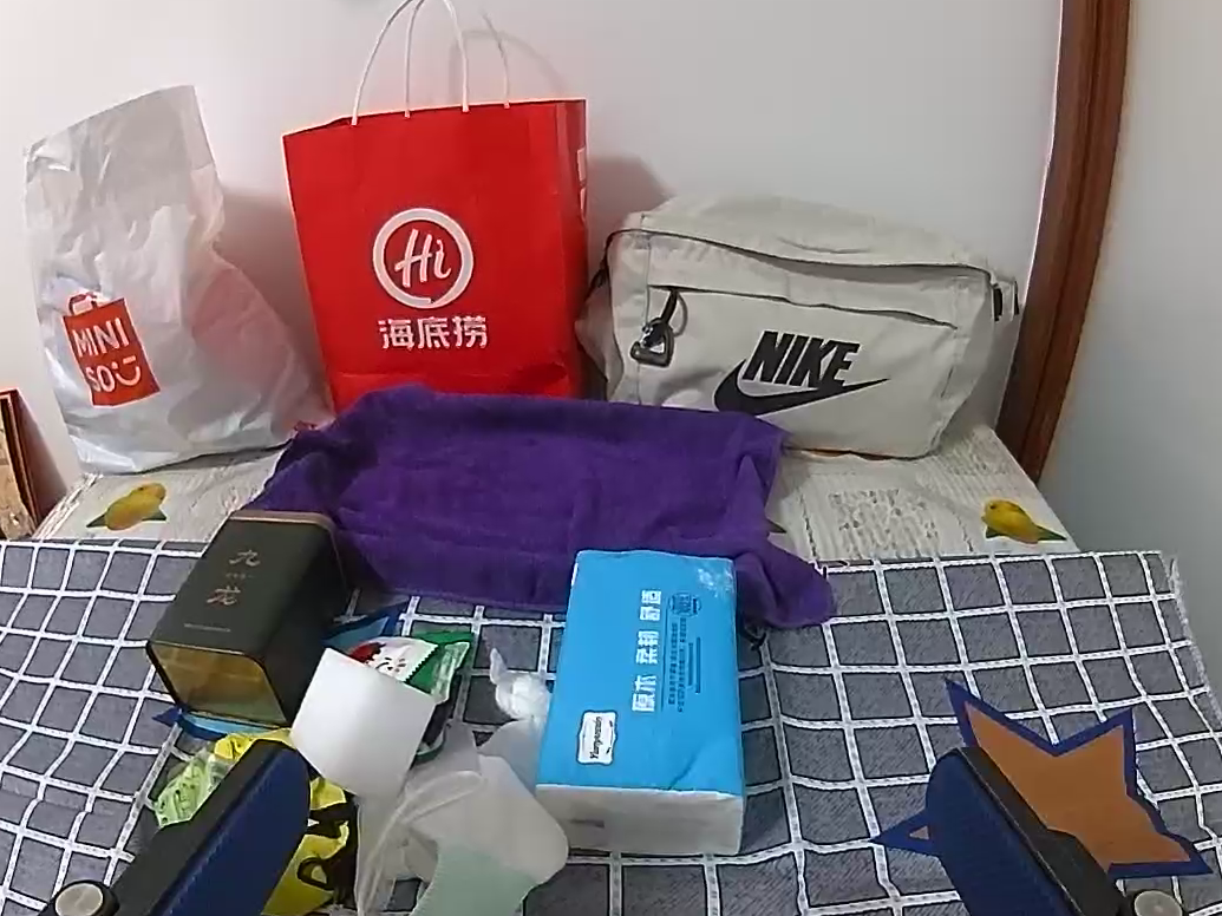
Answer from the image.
Operator: Find the true width of the blue tissue pack. Measure in cm.
Robot: 8.4 centimetres
Operator: Pick the nearer of the grey Nike pouch and the blue tissue pack.
Robot: the blue tissue pack
Operator: Could you estimate how far the white Miniso plastic bag at (174, 362) is from the camera (cm)?
Robot: 50.1 centimetres
